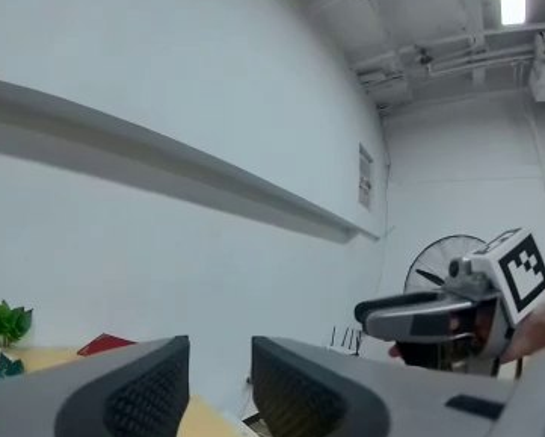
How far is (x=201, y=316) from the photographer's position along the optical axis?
965mm

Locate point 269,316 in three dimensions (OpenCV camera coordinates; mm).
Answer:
(-5, 602, 1344)

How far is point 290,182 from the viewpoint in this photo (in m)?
1.236

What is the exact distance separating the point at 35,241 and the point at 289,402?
83.0cm

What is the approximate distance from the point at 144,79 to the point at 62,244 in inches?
24.31

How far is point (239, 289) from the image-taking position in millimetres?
1151

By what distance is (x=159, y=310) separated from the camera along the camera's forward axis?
31.59 inches

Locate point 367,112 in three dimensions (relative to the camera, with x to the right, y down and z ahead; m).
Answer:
(1.150, -1.232, 2.564)

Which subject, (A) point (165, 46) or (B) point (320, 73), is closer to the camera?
(A) point (165, 46)

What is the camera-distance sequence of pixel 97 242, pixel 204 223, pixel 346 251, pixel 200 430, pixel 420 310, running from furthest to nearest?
pixel 346 251
pixel 204 223
pixel 97 242
pixel 200 430
pixel 420 310

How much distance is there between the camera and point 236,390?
3.710 ft

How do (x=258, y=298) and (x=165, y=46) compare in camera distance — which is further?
(x=258, y=298)

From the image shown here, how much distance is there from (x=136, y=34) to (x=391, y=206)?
307.0cm

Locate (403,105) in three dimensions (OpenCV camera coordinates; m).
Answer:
(1.829, -1.517, 2.848)

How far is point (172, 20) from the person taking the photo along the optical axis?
68.8cm

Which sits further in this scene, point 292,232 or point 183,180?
point 292,232

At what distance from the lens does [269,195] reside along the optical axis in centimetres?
134.8

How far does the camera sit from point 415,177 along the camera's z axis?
273.9 cm

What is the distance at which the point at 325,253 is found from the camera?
6.235 ft

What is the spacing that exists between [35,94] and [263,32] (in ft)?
3.992

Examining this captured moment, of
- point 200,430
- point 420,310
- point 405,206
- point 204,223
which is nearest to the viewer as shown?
point 420,310

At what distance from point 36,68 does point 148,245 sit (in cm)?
70.0

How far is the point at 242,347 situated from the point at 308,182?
1031 mm
